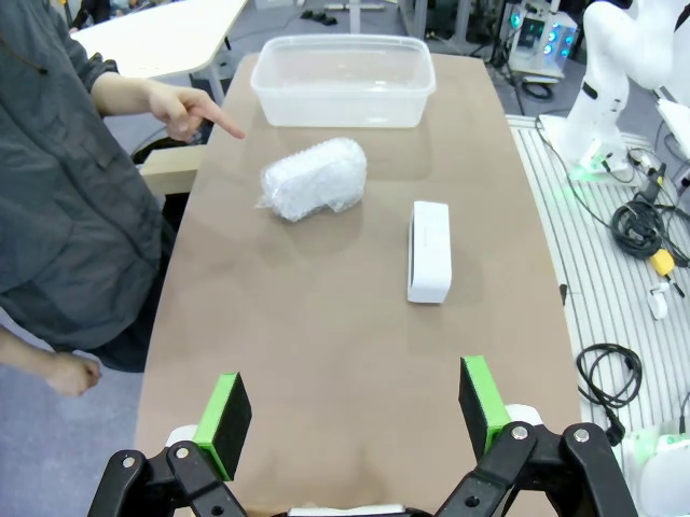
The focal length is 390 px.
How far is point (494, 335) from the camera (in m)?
0.504
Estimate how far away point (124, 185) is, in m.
0.571
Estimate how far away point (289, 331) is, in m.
0.512
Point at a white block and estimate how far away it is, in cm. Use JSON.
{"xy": [429, 269], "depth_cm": 47.7}
